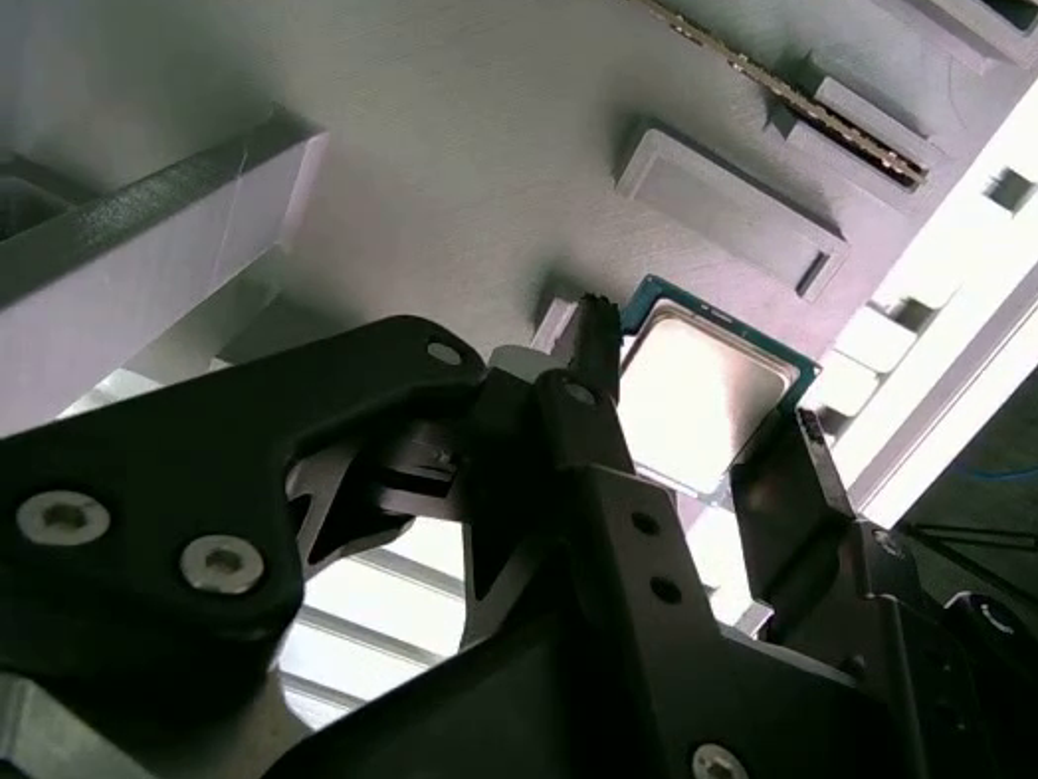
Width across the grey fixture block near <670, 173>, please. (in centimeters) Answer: 1.7 cm.
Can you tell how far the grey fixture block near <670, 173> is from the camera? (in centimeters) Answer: 18.4 cm.
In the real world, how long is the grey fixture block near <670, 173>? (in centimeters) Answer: 5.7 cm.
